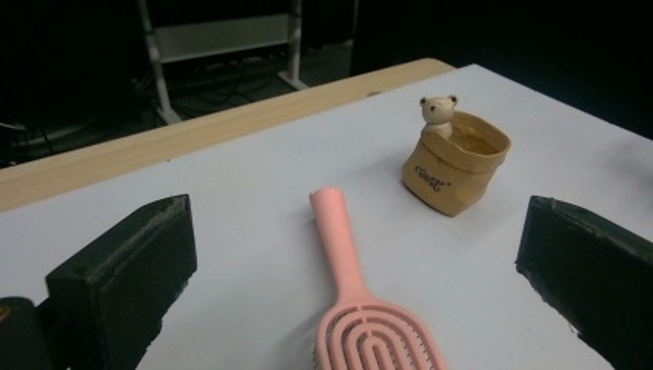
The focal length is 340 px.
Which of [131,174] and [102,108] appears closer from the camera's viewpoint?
[131,174]

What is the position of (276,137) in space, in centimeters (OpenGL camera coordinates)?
(-6.0, 5.7, -40.4)

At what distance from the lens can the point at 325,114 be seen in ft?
1.496

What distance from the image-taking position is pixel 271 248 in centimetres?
28.3

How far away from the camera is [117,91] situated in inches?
51.70

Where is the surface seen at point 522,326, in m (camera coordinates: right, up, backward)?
(0.151, -0.108, -0.254)

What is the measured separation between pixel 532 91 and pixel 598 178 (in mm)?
243

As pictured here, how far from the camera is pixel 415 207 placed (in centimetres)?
34.1

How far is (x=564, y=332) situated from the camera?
0.255m

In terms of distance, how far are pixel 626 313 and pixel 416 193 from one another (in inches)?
11.22

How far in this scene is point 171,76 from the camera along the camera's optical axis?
1.863 meters

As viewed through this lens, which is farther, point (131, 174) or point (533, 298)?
point (131, 174)

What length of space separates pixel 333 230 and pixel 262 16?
169.9 centimetres

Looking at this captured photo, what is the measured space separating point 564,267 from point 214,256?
9.69 inches

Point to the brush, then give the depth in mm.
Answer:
(362,307), 225 mm

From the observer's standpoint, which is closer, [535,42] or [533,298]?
[533,298]

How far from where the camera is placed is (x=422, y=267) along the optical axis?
28.5cm

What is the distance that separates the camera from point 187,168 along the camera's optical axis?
1.132ft
